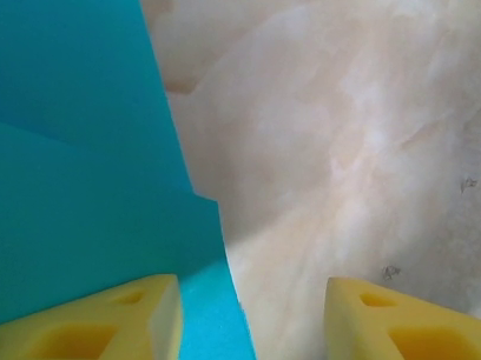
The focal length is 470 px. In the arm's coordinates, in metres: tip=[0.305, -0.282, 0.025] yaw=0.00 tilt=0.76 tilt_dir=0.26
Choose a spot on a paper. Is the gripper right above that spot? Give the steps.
Paper: pixel (13, 27)
Spot straight below the gripper: (226, 280)
Offset right in the picture ≈ -0.036 m
Offset up in the picture ≈ 0.055 m
Picture right, in the arm's axes = (cos(yaw), sin(yaw)) = (cos(0.00), sin(0.00)) = (1.000, 0.000)
Picture up, in the arm's axes = (-sin(yaw), cos(yaw)) = (0.000, 1.000)
Move = offset right · picture right + offset up · picture up = -0.036 · (1.000, 0.000) + 0.055 · (0.000, 1.000) = (-0.036, 0.055) m
New position = tip + move = (0.305, -0.282) + (-0.036, 0.055) = (0.269, -0.227) m
Distance to move = √((-0.036)² + 0.055²) = 0.066 m
Lined up (within 0.02 m)? 0.066 ≥ 0.02, so no
